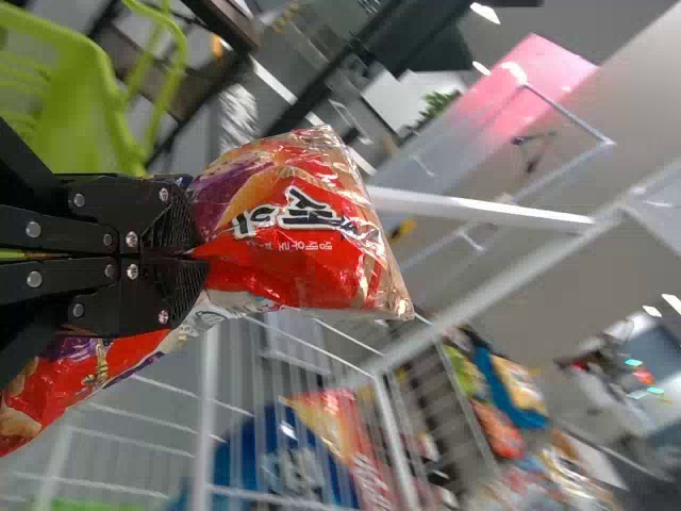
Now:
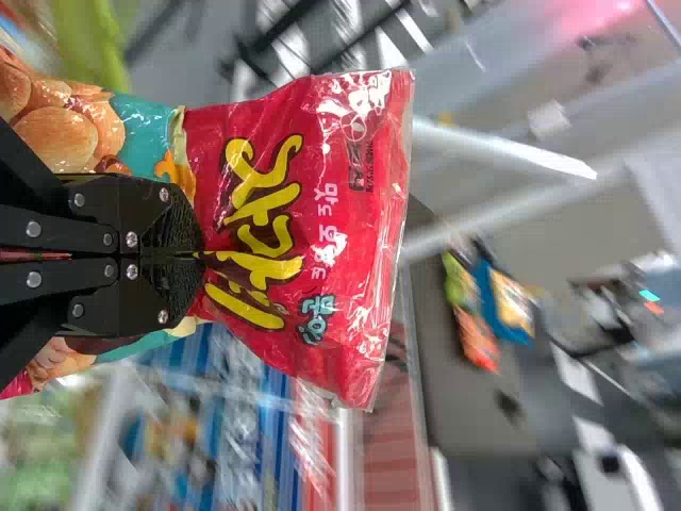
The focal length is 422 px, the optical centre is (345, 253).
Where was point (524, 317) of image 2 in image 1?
[535, 398]
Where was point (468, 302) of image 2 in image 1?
[479, 392]
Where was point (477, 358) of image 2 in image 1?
[505, 450]
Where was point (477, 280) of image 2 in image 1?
[480, 367]
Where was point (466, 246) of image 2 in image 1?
[461, 336]
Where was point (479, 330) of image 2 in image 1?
[498, 420]
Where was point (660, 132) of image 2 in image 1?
[601, 203]
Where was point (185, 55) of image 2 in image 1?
hidden
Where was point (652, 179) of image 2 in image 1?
[652, 215]
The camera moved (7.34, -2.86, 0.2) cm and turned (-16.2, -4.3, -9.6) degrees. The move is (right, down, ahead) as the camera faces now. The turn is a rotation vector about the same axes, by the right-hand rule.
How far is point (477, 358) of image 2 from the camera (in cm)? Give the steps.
Same point in image 1: (505, 450)
Lens distortion: small
Corrected for the turn = (505, 450) rotated by (16.2, 4.3, 9.6) degrees = (502, 346)
Parallax in x = 502 − 477 = 25 px
Pixels from centre = 502 − 345 = 157 px
Depth = (focal length × move right − pixels from centre × move ahead) / parallax = (422 × 7.34 − 157 × 0.2) / 25 = (3097.48 − 31.4) / 25 = 3066.08 / 25 = 122.6 cm
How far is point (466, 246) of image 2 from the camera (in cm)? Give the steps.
Same point in image 1: (461, 336)
Lens distortion: small
Corrected for the turn = (461, 336) rotated by (16.2, 4.3, 9.6) degrees = (487, 237)
Parallax in x = 487 − 466 = 21 px
Pixels from centre = 487 − 345 = 142 px
Depth = (focal length × move right − pixels from centre × move ahead) / parallax = (422 × 7.34 − 142 × 0.2) / 21 = (3097.48 − 28.4) / 21 = 3069.08 / 21 = 146.1 cm
